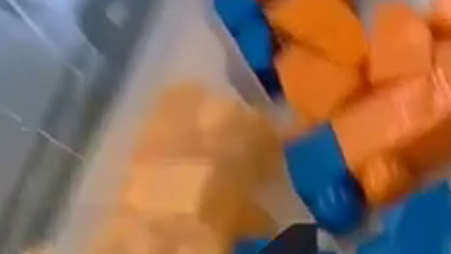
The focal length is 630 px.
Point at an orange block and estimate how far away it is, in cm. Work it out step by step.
Position in the image: (401, 49)
Edge pixels: (372, 41), (432, 45)
Apparent size = √((432 - 372)² + (45 - 41)²) = 60 px
Actual size ≈ 3.7 cm
Depth = focal length × actual size / apparent size = 630 × 3.7 / 60 = 38.9 cm
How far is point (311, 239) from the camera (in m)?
0.099
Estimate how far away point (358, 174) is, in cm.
33.9
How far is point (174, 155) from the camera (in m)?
0.342
